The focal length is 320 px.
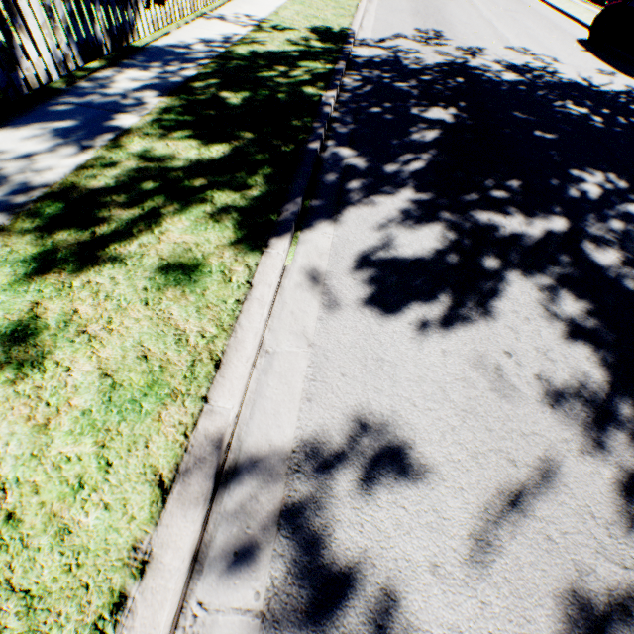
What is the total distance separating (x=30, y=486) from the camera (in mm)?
1445

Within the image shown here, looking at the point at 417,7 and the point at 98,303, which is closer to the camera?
the point at 98,303

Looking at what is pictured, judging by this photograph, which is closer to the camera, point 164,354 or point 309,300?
point 164,354

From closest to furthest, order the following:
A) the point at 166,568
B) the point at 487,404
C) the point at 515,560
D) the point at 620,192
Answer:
1. the point at 166,568
2. the point at 515,560
3. the point at 487,404
4. the point at 620,192

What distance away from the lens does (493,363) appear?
229cm

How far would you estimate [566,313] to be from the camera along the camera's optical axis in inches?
105

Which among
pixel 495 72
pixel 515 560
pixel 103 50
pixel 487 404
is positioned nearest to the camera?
pixel 515 560

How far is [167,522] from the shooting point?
1.42 m

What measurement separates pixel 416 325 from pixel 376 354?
0.44m

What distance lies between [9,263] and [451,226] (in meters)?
3.72

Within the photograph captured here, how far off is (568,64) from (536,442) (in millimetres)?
11103

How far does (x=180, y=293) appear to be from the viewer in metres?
2.21

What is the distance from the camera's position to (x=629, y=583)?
157 cm

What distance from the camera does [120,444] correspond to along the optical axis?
5.23ft

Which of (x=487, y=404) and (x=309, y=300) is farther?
(x=309, y=300)

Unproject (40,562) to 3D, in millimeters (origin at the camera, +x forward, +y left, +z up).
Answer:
(1296, 1132, -1002)

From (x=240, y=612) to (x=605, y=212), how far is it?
5146mm

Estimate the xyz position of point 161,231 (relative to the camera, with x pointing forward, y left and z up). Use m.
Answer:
(2.57, 1.26, 0.70)

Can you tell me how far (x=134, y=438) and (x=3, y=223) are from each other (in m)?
2.15

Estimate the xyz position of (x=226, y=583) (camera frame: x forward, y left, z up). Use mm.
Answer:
(1410, 403, -1188)

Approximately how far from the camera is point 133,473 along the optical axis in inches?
60.0

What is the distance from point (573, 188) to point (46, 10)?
690cm

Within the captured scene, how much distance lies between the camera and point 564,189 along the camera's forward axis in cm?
402
